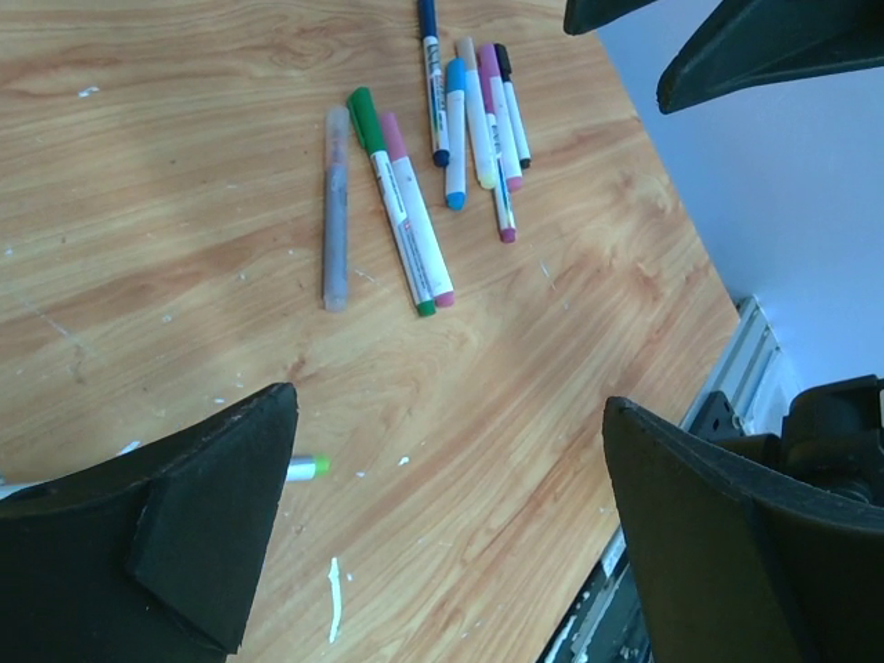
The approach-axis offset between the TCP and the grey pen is 14.9 centimetres.
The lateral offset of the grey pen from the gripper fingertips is 6.3 centimetres to the left.
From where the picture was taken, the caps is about 31.4 centimetres away.
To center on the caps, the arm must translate left.
